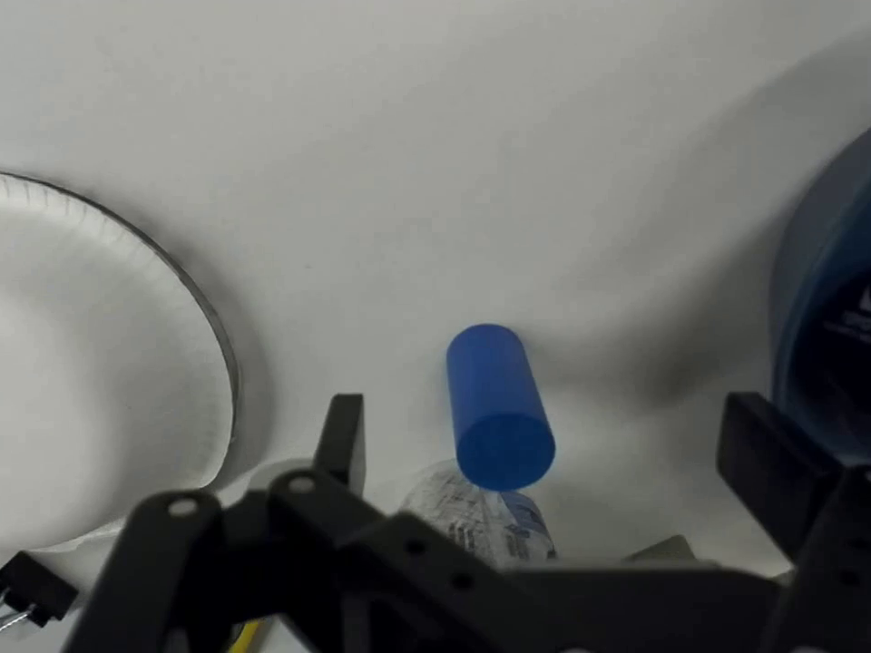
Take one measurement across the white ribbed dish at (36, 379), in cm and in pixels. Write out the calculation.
Physical size ≈ 12.3 cm
Edge pixels: (34, 182), (34, 548)
Apparent size = 548 - 182 = 366 px
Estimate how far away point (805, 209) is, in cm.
20.8
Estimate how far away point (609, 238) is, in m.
0.23
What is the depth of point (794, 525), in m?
0.13
